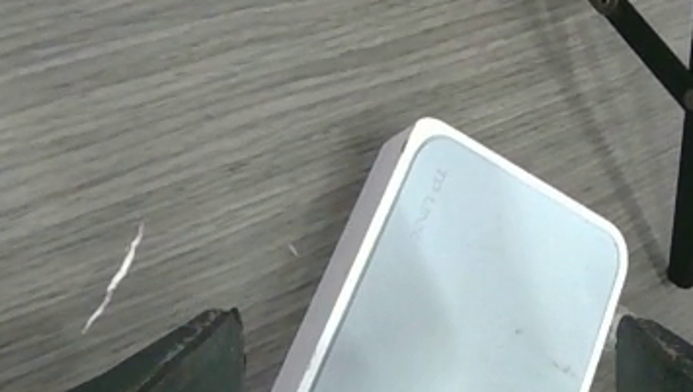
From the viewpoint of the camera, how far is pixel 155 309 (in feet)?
0.636

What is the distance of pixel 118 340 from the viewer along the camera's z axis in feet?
0.622

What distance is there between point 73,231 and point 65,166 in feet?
0.046

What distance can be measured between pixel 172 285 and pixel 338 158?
0.052 metres

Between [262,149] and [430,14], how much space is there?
0.210ft

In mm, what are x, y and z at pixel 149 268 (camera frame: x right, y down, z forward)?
(-43, 16, 195)

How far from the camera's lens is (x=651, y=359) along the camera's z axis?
4.62 inches

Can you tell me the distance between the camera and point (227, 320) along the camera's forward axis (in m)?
0.144

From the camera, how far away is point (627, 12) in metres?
0.239

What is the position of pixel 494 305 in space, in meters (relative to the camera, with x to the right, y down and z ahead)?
(0.036, 0.026, 0.200)

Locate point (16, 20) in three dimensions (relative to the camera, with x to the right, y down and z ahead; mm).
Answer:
(-70, -37, 191)

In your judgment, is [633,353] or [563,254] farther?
[563,254]

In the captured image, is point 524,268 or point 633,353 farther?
point 524,268

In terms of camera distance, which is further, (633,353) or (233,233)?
(233,233)

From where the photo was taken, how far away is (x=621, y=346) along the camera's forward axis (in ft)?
0.454

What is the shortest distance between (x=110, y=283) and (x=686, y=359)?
12.7 cm

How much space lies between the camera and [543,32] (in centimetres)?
25.2

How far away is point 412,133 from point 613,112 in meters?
0.090

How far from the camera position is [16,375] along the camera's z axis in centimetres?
18.1

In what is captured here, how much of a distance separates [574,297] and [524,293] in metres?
0.015

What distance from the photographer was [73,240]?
0.189 meters
